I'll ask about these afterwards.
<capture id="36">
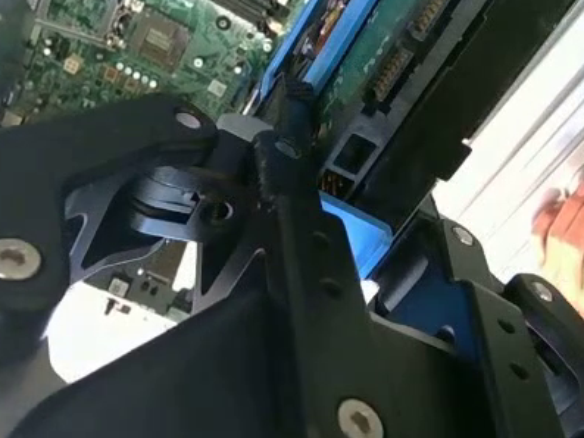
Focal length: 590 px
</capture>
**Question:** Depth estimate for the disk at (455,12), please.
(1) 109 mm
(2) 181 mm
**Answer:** 1

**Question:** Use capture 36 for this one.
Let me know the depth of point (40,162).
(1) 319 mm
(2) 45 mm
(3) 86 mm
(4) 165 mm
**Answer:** 3

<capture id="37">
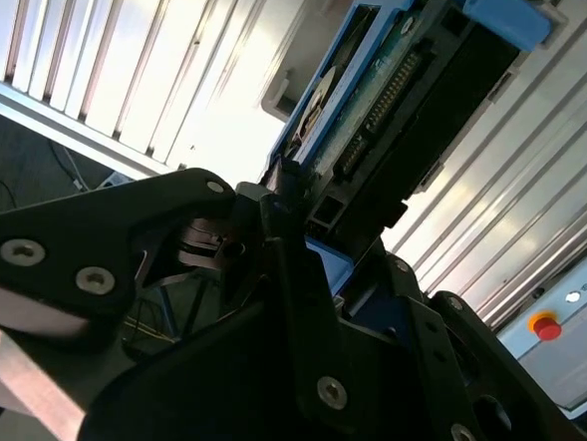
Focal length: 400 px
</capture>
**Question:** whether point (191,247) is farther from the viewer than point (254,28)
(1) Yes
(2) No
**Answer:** 2

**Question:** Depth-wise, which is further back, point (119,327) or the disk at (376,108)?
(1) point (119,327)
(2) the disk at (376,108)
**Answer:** 2

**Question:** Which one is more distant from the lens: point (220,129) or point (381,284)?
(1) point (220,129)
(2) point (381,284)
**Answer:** 1

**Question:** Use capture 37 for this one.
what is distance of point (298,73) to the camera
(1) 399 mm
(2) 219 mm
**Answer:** 1

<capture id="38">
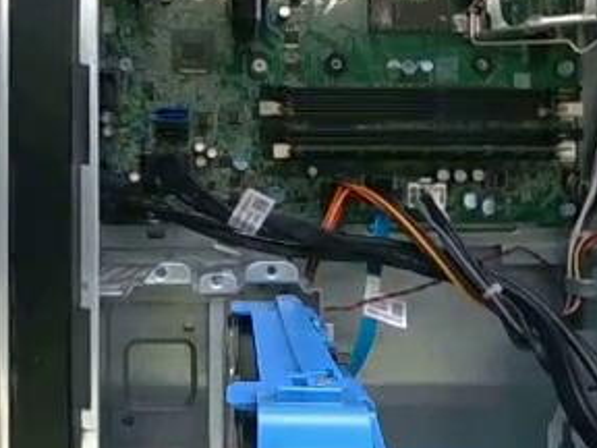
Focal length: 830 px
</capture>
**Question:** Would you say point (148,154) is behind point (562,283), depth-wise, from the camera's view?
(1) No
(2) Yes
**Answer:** 1

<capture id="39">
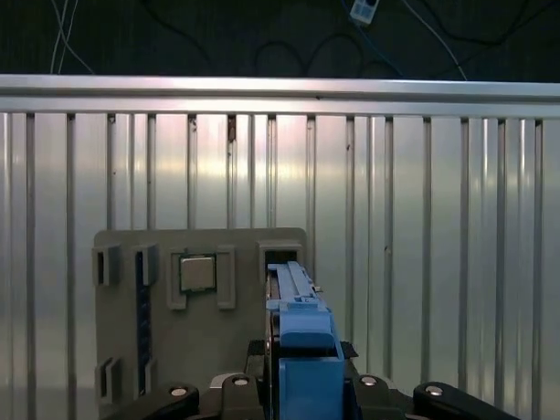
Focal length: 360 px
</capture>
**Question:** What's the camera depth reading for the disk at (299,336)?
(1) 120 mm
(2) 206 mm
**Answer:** 1

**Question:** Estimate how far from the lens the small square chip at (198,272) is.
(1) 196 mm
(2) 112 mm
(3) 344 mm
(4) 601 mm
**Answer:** 3

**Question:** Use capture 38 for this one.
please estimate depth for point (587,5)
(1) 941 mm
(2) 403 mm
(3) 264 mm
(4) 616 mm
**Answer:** 2

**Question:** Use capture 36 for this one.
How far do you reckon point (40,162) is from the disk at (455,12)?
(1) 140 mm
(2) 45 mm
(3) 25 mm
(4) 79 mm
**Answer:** 4

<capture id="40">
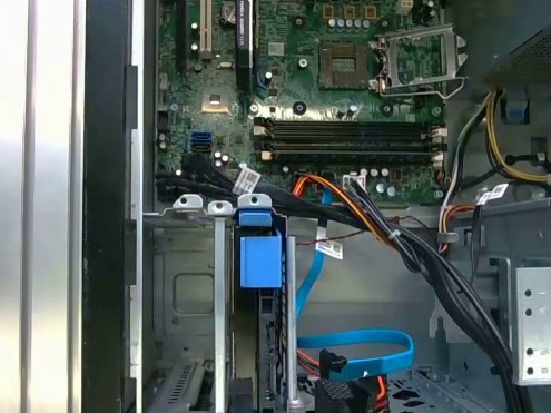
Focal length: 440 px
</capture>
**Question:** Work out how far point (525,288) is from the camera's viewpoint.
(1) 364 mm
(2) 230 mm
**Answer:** 2

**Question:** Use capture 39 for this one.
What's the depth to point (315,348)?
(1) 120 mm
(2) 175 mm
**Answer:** 1

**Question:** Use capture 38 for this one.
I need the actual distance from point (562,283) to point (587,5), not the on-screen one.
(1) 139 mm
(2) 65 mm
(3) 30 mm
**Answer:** 1

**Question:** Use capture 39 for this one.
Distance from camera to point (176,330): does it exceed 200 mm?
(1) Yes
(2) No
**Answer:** 1

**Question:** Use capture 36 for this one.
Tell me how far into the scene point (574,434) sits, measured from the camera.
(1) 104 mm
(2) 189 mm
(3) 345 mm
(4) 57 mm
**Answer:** 1

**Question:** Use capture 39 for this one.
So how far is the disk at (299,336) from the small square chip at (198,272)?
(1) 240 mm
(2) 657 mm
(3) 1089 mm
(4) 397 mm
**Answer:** 1

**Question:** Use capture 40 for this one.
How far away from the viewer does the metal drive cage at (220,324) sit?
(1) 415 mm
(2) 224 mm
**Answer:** 2

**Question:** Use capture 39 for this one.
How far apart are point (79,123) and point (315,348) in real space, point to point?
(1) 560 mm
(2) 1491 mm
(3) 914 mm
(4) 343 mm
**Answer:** 4

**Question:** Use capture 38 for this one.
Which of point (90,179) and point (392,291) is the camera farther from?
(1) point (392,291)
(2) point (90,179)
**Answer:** 1

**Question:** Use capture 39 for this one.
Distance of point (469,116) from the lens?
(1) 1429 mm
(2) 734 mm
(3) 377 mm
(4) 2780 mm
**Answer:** 3

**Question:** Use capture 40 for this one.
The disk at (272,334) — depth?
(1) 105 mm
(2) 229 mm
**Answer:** 2

